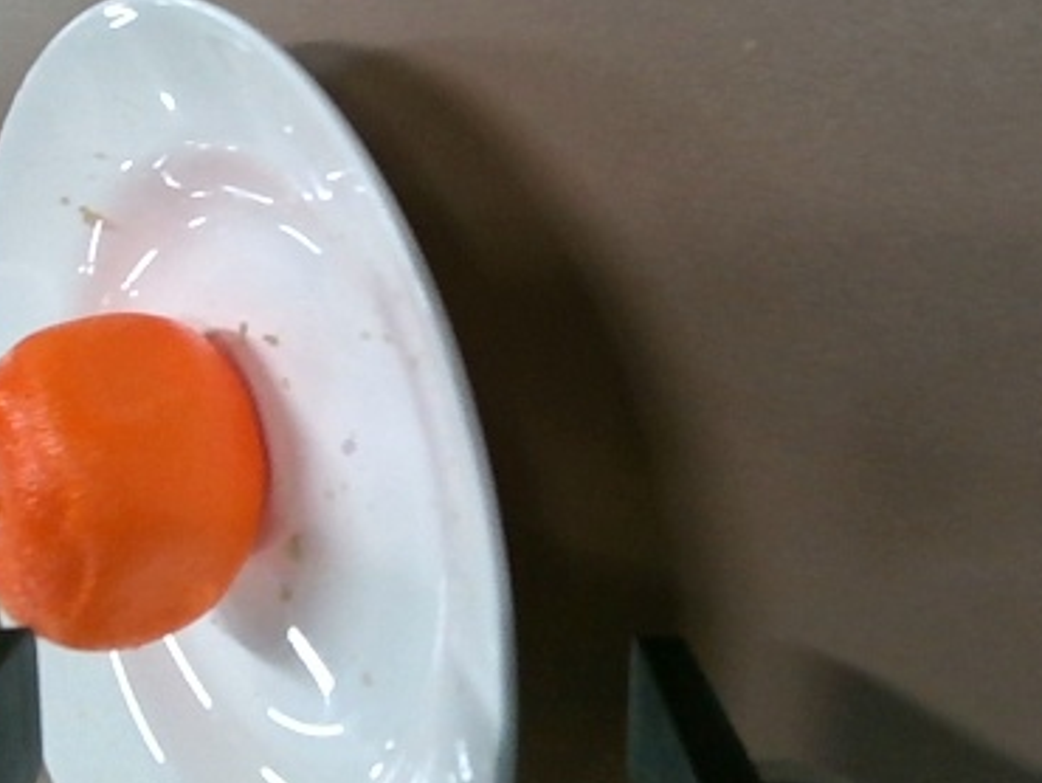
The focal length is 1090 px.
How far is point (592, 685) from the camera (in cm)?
18.9
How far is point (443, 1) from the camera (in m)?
0.205
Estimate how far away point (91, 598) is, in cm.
22.4
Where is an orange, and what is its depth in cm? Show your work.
Pixel: (114, 474)
Edges: (100, 314), (133, 647)
Apparent size = √((133 − 100)² + (647 − 314)²) = 335 px
Real size ≈ 7.3 cm
Distance = focal length × real size / apparent size = 1090 × 7.3 / 335 = 23.8 cm
